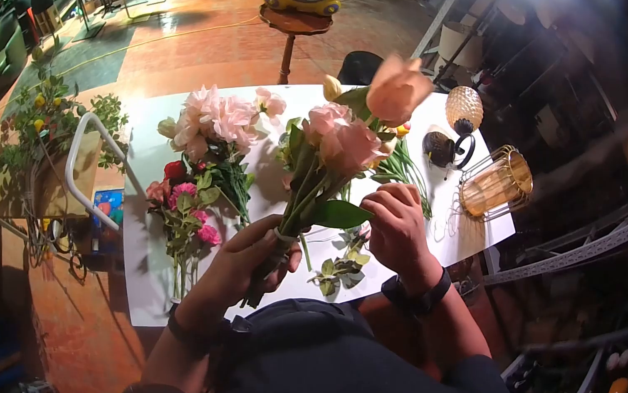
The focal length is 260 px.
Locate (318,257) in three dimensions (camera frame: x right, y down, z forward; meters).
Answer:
(0.011, 0.155, 0.646)

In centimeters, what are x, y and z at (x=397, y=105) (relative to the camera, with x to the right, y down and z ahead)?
(6.6, -7.0, 18.5)

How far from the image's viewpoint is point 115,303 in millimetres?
986

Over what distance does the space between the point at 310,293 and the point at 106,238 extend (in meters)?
0.706

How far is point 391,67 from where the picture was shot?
171mm

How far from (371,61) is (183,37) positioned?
5.188 ft

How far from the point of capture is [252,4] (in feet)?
6.677

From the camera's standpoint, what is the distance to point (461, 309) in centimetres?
29.5

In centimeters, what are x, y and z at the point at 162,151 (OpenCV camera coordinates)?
(-44.1, -12.7, 64.4)

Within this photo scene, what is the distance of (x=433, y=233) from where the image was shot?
2.457 ft

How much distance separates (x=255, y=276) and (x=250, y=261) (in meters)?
0.020

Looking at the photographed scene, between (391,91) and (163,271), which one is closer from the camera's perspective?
(391,91)

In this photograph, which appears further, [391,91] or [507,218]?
[507,218]

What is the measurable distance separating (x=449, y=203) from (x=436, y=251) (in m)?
0.186

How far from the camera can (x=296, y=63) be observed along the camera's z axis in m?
1.865

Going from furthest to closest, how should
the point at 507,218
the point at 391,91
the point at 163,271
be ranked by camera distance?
the point at 507,218 > the point at 163,271 > the point at 391,91

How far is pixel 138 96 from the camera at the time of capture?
1524mm

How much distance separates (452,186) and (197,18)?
99.76 inches

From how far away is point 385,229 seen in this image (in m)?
0.281

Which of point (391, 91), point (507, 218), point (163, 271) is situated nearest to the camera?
point (391, 91)

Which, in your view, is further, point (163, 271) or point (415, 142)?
point (415, 142)

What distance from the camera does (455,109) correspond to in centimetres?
74.8

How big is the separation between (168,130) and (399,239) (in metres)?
0.562
